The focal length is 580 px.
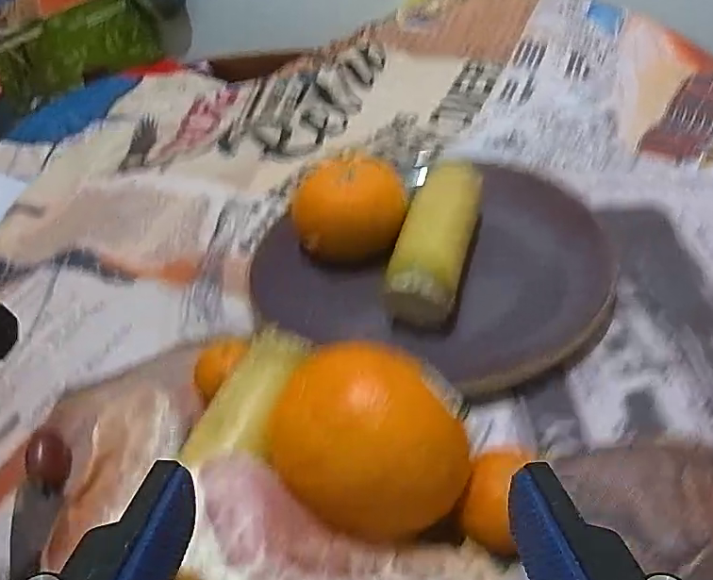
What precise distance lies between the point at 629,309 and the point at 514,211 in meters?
0.093

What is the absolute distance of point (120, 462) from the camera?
0.670ft

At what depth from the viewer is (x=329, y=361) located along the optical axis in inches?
6.86

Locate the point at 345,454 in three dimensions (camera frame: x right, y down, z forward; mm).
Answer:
(-3, 44, 155)

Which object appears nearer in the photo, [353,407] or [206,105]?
[353,407]

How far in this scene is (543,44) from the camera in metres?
0.589

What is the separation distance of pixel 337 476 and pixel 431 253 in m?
0.143

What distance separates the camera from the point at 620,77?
0.538 m

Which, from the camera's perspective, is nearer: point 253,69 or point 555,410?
point 555,410

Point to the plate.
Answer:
(555,263)

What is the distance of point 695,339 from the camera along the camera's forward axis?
0.822 feet

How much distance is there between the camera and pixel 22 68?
139.9 centimetres

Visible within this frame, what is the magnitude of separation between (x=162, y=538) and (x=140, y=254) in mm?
285

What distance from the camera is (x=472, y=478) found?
183 mm

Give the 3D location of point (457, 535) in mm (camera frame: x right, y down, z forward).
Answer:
(34, 80, 179)

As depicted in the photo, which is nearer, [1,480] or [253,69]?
[1,480]

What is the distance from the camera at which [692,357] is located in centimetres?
24.2

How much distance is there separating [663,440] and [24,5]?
68.33 inches
